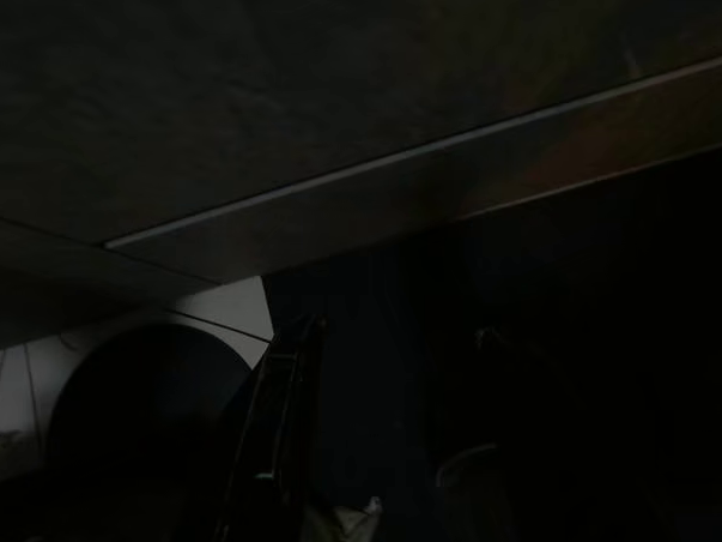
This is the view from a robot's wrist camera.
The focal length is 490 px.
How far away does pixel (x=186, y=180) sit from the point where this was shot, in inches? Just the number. 11.7
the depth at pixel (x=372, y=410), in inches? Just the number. 25.1
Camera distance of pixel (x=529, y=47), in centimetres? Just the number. 24.6
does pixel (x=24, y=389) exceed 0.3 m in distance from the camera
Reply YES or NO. YES
